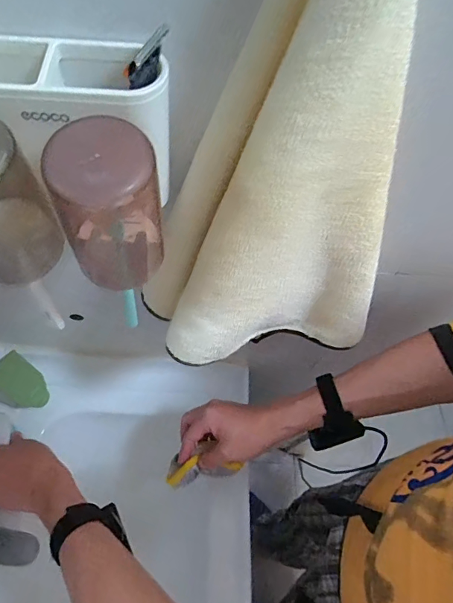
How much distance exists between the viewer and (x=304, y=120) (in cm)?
25.6

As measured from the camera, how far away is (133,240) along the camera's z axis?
300 millimetres

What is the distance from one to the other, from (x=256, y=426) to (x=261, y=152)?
0.363 metres

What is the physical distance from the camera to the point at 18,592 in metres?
0.588

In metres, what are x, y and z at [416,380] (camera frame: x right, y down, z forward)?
(0.215, 0.092, 0.503)

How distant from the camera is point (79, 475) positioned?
689 mm

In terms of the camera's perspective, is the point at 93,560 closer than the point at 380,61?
No

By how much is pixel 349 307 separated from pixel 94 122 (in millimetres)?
299

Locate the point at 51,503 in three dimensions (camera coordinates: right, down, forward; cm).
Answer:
(-20.0, 23.0, 45.5)

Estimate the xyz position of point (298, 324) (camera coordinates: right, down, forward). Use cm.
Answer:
(7.9, 2.7, 48.5)

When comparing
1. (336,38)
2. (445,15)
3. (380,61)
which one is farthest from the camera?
(445,15)

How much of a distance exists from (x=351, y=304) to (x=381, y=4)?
266 millimetres

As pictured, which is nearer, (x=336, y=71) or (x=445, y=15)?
(x=336, y=71)

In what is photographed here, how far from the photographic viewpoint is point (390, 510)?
1.449 feet

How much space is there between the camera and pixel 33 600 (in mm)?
589

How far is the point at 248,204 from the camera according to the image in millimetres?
306

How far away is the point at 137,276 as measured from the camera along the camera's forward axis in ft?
1.049

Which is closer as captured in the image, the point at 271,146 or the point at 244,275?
the point at 271,146

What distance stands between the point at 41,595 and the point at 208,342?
0.506 meters

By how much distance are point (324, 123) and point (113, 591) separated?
1.376 feet

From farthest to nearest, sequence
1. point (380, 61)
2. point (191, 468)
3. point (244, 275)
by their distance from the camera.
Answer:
point (191, 468) > point (244, 275) > point (380, 61)

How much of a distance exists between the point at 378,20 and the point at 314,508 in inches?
33.49

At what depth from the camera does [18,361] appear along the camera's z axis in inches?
24.45
